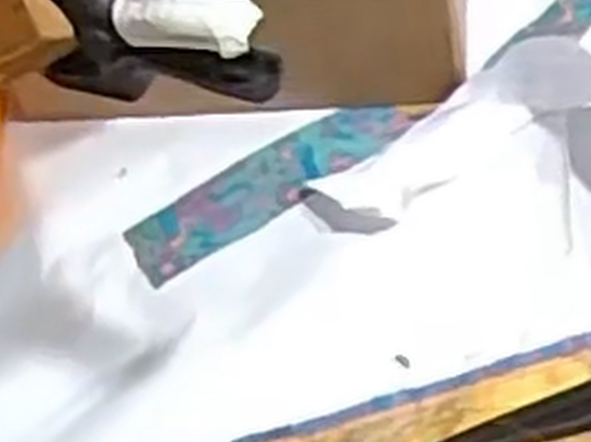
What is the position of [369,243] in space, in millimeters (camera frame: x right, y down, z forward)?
(34, 10, 636)

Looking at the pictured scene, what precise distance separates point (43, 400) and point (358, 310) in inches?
5.75

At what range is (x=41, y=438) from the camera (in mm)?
625

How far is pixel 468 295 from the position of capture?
0.618 m

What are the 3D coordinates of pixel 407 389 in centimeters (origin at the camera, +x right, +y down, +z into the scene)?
(4.9, 7.4, 60.4)

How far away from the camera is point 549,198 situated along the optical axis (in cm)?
63.4

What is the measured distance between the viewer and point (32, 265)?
2.211ft

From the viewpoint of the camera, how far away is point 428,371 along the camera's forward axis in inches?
23.91

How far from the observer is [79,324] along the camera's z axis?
2.130 feet

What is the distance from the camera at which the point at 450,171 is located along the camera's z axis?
648mm

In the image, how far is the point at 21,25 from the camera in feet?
1.636

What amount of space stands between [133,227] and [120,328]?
0.178 feet

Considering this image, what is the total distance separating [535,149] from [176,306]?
18.2cm

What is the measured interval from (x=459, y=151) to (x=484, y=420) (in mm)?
136

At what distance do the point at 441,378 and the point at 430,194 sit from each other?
9.0 centimetres

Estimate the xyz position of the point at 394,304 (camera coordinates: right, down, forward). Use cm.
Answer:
(4.4, 3.7, 62.3)

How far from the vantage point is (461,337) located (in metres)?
0.611
